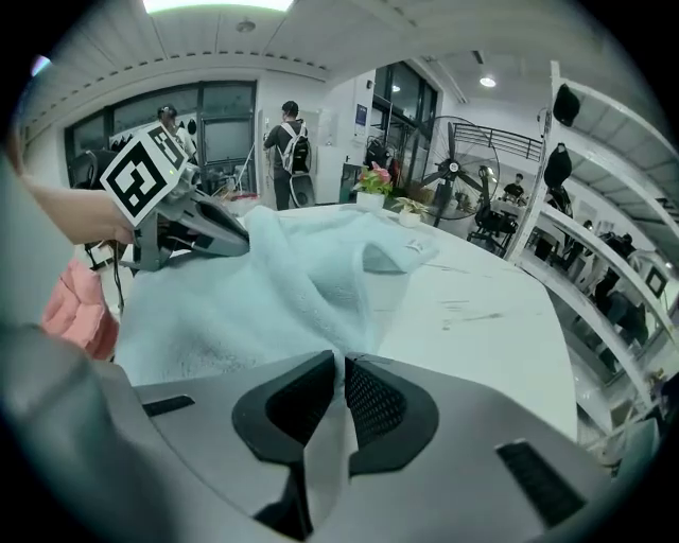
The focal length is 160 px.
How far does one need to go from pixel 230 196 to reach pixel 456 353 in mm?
3119

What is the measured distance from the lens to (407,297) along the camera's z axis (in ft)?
0.591

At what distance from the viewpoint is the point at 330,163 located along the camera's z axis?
8.096ft

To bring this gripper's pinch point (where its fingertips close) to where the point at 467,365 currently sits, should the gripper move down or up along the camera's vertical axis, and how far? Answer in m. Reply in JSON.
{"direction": "down", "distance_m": 0.028}

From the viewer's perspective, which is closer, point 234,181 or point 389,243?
point 389,243

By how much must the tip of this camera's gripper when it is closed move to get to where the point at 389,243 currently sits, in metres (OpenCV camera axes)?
(0.101, -0.114, 0.191)

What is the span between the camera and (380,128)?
3203 millimetres

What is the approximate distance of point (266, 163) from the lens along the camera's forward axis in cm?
200.1

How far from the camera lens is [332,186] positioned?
2.711 metres

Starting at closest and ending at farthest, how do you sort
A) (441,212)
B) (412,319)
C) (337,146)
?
(412,319) < (441,212) < (337,146)

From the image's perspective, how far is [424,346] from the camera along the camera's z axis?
127 millimetres

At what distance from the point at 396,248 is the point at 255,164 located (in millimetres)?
3117

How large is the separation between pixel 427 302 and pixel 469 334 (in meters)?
0.059

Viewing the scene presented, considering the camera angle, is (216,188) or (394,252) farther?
(216,188)

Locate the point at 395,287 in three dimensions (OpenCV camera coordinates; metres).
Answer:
(0.068, 0.016, 0.193)

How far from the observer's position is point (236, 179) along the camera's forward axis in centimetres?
225.7

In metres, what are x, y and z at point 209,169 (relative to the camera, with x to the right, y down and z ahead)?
(-2.179, -1.762, 1.929)

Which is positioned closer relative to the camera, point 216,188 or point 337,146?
point 216,188

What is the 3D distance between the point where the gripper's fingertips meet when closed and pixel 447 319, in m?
0.133

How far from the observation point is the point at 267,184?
2174 millimetres

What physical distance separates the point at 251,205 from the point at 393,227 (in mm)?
2551

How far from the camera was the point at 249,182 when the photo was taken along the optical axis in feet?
7.899

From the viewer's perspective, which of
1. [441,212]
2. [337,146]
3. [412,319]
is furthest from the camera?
[337,146]

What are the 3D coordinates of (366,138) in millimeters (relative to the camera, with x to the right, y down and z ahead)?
(578, -3066, 2932)

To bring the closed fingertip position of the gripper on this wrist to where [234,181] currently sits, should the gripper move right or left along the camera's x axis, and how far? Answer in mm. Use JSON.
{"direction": "left", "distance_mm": 1832}

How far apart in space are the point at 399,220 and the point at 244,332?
0.448 metres

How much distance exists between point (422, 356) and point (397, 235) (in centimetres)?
27.6
